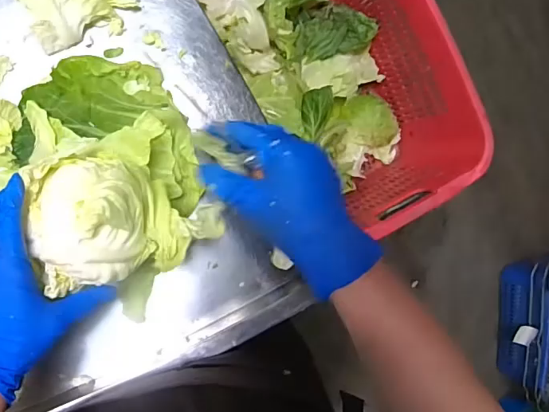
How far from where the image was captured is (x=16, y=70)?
0.449 metres

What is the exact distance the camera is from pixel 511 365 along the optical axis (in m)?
1.620

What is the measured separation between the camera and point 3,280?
0.338m

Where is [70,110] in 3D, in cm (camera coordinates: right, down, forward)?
(-19.5, -9.4, 44.1)

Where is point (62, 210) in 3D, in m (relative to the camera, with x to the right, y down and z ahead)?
(-0.163, 0.005, 0.357)

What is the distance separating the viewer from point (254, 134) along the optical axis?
38.2 centimetres

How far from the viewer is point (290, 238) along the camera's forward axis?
14.03 inches

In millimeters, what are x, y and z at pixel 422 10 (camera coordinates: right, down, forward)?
(290, -344, 827)

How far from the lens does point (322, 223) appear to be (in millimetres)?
360

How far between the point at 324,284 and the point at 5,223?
247 millimetres

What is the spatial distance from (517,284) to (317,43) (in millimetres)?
1272

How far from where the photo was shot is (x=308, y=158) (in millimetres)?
371

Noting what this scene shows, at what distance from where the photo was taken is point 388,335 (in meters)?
0.336

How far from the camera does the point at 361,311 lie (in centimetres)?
35.1
